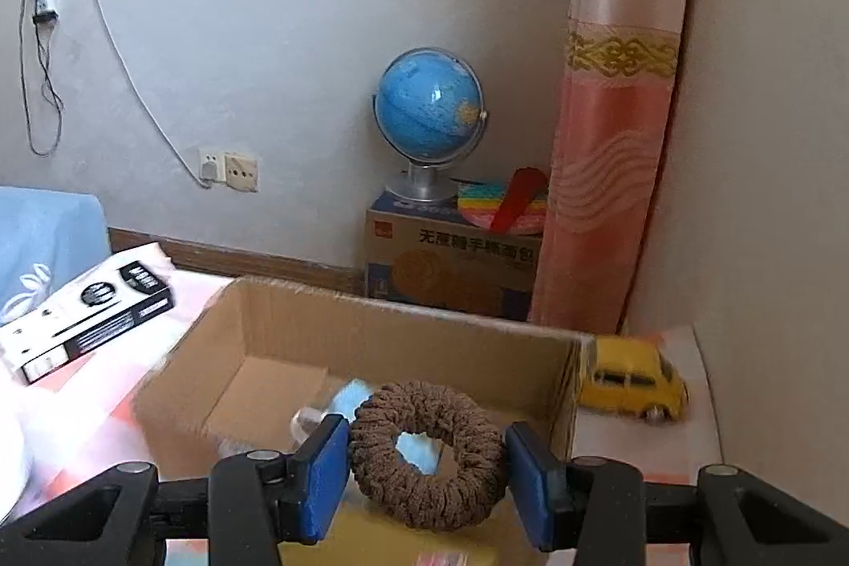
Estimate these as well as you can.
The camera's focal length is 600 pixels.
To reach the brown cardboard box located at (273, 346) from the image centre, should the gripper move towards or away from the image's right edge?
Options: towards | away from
away from
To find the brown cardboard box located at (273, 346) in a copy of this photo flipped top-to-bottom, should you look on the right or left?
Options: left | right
left
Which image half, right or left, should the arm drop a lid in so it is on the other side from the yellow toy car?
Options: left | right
left
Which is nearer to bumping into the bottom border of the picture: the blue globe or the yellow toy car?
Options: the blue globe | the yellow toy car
the yellow toy car
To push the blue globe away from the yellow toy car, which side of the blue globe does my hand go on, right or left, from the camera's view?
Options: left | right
right
